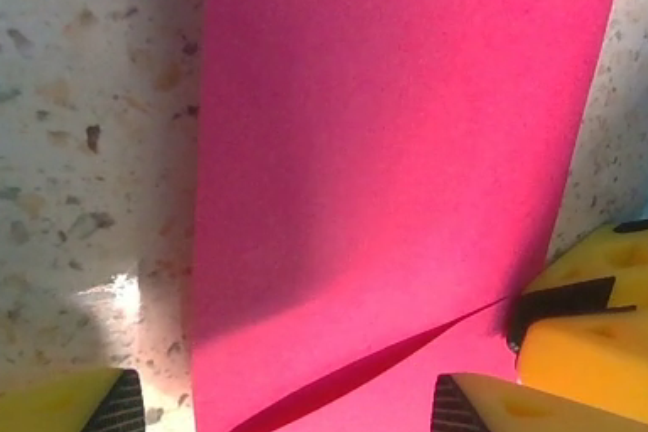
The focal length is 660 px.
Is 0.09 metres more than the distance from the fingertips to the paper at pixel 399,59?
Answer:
Yes.
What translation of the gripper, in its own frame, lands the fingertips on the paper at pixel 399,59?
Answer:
0.017 metres to the right, 0.039 metres up and 0.034 metres forward.
